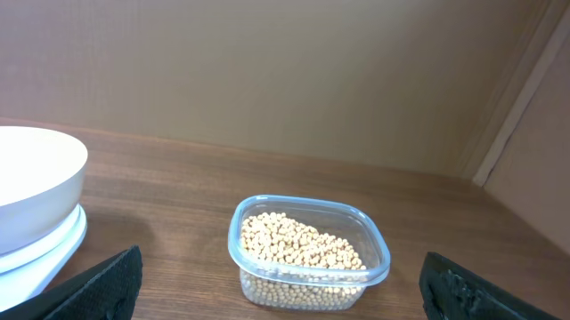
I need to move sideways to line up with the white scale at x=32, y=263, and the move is 227 mm left.
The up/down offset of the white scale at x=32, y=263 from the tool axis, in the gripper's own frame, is 123 mm down.
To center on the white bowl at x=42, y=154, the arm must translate left.
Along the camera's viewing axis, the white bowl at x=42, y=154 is 326 mm out.
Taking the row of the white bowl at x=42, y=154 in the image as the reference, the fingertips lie below it.
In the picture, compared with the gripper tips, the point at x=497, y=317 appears lower.
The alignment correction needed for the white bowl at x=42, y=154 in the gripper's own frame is 275 mm left and 59 mm down.
